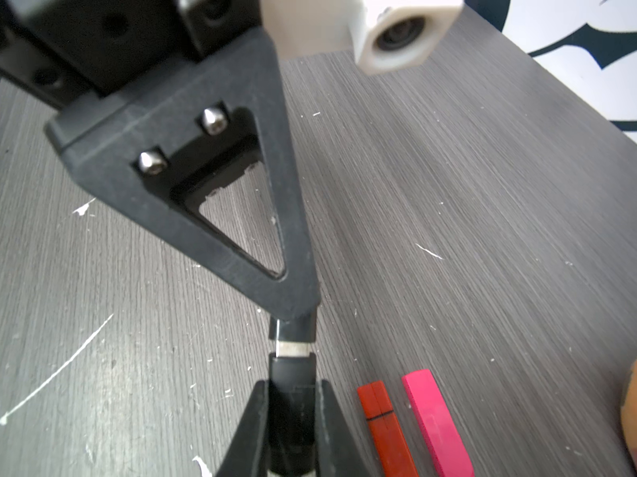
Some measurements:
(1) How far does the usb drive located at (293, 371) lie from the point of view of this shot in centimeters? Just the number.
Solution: 8.9
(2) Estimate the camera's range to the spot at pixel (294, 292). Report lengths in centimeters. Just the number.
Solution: 8.7
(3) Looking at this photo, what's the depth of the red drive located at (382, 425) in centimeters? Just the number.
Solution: 15.9
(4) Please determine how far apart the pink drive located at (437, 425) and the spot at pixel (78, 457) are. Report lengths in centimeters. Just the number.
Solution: 20.4
